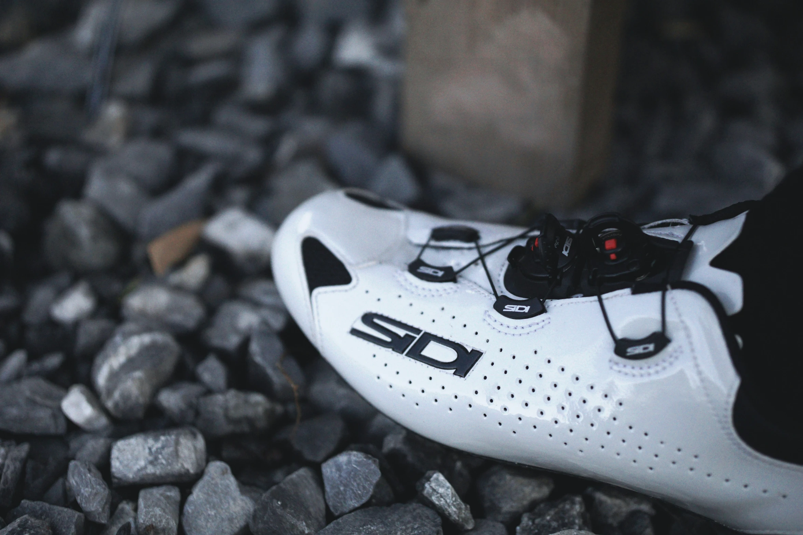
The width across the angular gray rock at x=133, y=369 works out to 3 centimeters.
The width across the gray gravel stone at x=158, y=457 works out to 2 centimeters.
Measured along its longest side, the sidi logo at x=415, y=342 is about 5 centimeters.
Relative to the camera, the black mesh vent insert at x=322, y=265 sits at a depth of 42 centimeters.
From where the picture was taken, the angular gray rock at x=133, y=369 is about 44 centimeters away.
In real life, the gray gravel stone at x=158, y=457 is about 4 centimeters long.
